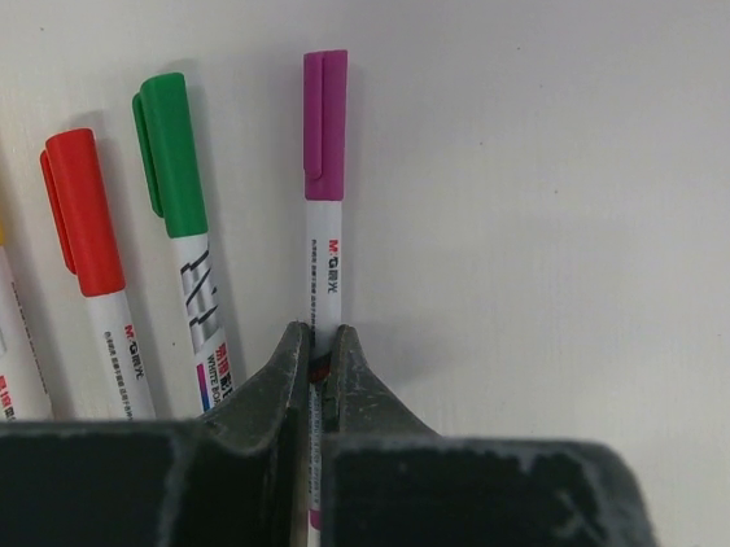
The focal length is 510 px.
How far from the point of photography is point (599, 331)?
0.182 metres

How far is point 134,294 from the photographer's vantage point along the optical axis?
137mm

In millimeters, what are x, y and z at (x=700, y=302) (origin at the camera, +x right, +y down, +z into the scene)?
(126, 11, 193)

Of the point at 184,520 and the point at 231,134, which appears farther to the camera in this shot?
the point at 231,134

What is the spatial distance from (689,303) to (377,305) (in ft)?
0.400

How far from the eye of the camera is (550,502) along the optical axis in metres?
0.032

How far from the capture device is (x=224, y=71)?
13.9 centimetres

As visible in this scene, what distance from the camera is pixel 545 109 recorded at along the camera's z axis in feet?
0.549

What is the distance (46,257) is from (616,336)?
18.5 centimetres

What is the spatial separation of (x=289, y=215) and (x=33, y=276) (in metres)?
0.070

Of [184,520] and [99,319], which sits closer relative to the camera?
[184,520]

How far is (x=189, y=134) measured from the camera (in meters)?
0.132

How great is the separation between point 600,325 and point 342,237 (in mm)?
99

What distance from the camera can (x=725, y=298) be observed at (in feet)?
0.645

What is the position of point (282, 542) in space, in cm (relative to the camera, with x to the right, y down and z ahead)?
(-1.2, 3.9, 7.2)

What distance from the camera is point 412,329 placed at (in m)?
0.162

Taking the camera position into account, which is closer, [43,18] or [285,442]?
[285,442]
